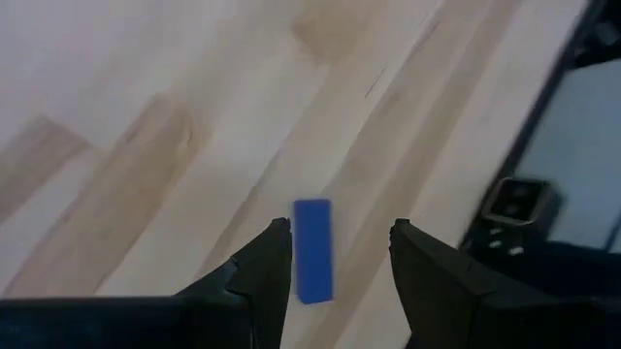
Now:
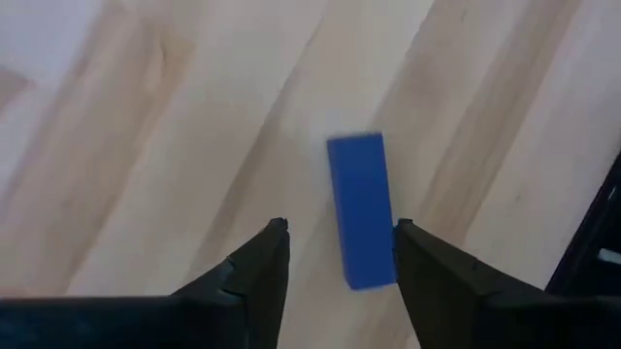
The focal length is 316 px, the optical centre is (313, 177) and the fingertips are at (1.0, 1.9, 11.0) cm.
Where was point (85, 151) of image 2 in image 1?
[123, 197]
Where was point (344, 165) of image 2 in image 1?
[305, 220]
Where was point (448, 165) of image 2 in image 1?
[369, 224]
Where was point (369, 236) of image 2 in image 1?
[317, 267]
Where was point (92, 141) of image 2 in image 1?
[130, 190]
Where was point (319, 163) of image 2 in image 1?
[288, 216]
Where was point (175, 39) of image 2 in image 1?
[198, 124]
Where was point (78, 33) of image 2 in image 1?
[131, 115]
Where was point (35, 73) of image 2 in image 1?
[94, 139]
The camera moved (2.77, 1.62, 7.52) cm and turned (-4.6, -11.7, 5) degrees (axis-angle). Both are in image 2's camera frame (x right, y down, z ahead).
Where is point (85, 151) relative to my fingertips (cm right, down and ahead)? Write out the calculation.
Same point in image 1: (123, 197)
Lens distortion: small
Corrected for the turn = (123, 197) rotated by (4.6, 11.7, -5) degrees = (204, 183)
Disparity in x = 204 − 85 = 119 px
Pixels from centre = 204 − 313 = -109 px
Depth = (focal length × move right − pixels from centre × move ahead) ÷ disparity = (316 × 2.77 − (-109) × 7.52) ÷ 119 = (875.32 − (-819.68)) ÷ 119 = 1695 ÷ 119 = 14.2 cm
Right of the camera = (x − centre x) × depth ÷ focal length = (85 − 313) × 14.2 ÷ 316 = -10.2 cm
Down from the camera = (y − centre y) × depth ÷ focal length = (151 − 177) × 14.2 ÷ 316 = -1.2 cm
From the fingertips = (right, down, depth) − fingertips = (-10.2, -1.2, 14.2) − (1.0, 1.9, 11.0) = (-11.2, -3.1, 3.2) cm
Between the fingers? no
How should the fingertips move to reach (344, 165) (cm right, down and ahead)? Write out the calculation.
Same point in image 1: (305, 220)
Lens distortion: small
Corrected for the turn = (305, 220) rotated by (4.6, 11.7, -5) degrees = (373, 193)
Disparity in x = 373 − 344 = 29 px
Pixels from centre = 373 − 313 = 60 px
Depth = (focal length × move right − pixels from centre × move ahead) ÷ disparity = (316 × 2.77 − 60 × 7.52) ÷ 29 = (875.32 − 451.2) ÷ 29 = 424.12 ÷ 29 = 14.6 cm
Right of the camera = (x − centre x) × depth ÷ focal length = (344 − 313) × 14.6 ÷ 316 = 1.4 cm
Down from the camera = (y − centre y) × depth ÷ focal length = (165 − 177) × 14.6 ÷ 316 = -0.6 cm
From the fingertips = (right, down, depth) − fingertips = (1.4, -0.6, 14.6) − (1.0, 1.9, 11.0) = (0.4, -2.5, 3.6) cm
Between the fingers? no
